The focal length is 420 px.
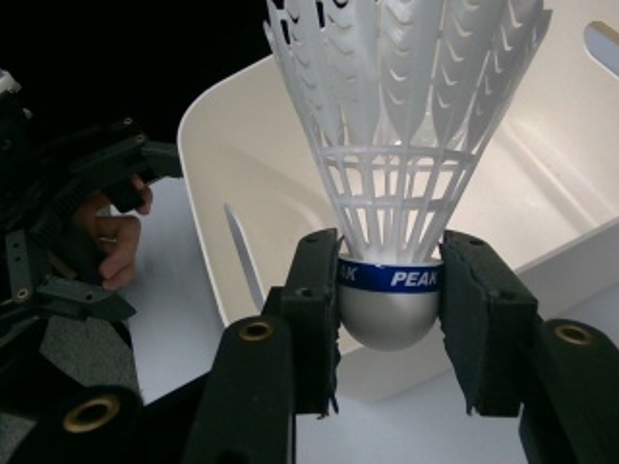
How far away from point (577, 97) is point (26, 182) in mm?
357

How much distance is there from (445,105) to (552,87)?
29.8 cm

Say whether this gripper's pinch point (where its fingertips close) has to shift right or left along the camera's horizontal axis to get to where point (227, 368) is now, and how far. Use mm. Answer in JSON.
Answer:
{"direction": "left", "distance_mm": 30}

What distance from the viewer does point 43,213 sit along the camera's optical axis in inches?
9.83

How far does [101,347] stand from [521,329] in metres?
1.263

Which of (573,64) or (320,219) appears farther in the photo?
(320,219)

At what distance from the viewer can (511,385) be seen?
0.231 feet

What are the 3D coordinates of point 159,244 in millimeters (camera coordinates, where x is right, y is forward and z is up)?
(-137, 402, -12)

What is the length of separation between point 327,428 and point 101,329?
1067 millimetres

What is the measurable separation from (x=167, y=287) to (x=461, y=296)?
13.26 inches

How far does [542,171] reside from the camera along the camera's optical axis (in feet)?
1.045

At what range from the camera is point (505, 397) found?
71mm

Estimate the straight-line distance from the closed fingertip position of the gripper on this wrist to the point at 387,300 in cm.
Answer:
3.0

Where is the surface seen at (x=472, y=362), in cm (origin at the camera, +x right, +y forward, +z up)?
(2.9, 7.3, -2.4)

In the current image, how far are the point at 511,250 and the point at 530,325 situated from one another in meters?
0.256

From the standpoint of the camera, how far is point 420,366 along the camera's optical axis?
22.7 centimetres

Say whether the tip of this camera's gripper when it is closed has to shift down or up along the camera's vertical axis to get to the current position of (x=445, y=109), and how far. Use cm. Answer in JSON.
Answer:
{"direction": "up", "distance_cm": 2.6}

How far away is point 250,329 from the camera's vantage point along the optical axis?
0.226 feet

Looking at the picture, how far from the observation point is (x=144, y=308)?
37.3 centimetres

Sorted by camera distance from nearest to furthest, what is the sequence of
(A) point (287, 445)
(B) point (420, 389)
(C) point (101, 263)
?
(A) point (287, 445) → (B) point (420, 389) → (C) point (101, 263)

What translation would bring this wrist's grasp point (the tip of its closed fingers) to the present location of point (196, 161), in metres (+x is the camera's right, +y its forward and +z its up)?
(-0.082, 0.131, 0.046)

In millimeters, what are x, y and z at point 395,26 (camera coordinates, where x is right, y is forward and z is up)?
(13, 61, 30)

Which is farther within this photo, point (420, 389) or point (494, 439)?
point (420, 389)

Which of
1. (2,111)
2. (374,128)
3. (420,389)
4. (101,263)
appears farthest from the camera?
(101,263)

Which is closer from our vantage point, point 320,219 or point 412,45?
point 412,45

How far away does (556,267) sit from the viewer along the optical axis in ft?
0.528

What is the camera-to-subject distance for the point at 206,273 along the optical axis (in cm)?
37.2
